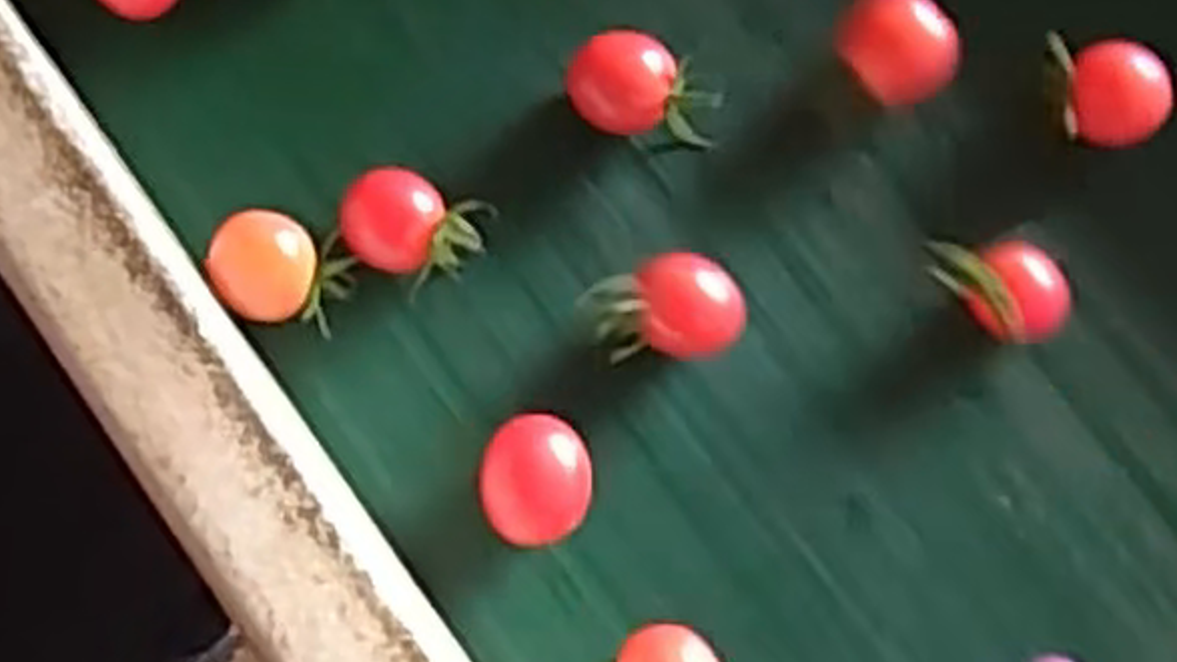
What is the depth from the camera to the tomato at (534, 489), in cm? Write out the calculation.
Edge pixels: (536, 412), (535, 550)
True span across the line of sight ≈ 3.3 cm
Apparent span = sqrt((536 - 535)^2 + (550 - 412)^2) = 138 px
Focal length ≈ 1490 px
Distance from the camera = focal length * true span / apparent span = 1490 * 3.3 / 138 = 35.6 cm
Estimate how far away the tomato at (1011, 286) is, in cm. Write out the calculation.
Edge pixels: (937, 283), (1070, 283)
True span across the line of sight ≈ 3.2 cm
Apparent span = 1070 - 937 = 133 px
Distance from the camera = focal length * true span / apparent span = 1490 * 3.2 / 133 = 35.8 cm
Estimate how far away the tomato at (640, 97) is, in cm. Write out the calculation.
Edge pixels: (565, 103), (717, 103)
True span across the line of sight ≈ 3.8 cm
Apparent span = 717 - 565 = 152 px
Distance from the camera = focal length * true span / apparent span = 1490 * 3.8 / 152 = 37.2 cm
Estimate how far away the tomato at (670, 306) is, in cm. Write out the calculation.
Edge pixels: (592, 312), (748, 312)
True span across the line of sight ≈ 3.8 cm
Apparent span = 748 - 592 = 156 px
Distance from the camera = focal length * true span / apparent span = 1490 * 3.8 / 156 = 36.3 cm
